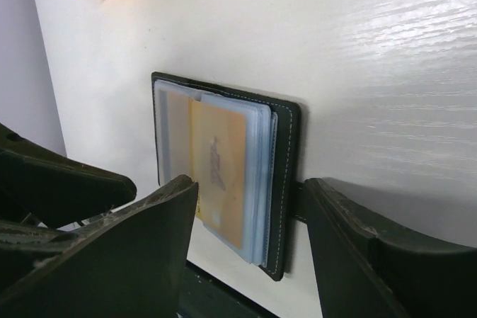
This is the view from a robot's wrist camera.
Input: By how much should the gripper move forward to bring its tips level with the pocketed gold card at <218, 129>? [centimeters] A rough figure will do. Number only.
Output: 5
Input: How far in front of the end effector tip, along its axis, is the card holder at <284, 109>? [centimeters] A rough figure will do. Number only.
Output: 3
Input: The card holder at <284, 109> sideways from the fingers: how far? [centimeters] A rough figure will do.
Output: right by 2
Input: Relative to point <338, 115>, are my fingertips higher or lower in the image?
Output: lower
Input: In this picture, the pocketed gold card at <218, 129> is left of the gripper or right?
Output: left
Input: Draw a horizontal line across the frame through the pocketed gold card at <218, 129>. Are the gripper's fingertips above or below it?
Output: below
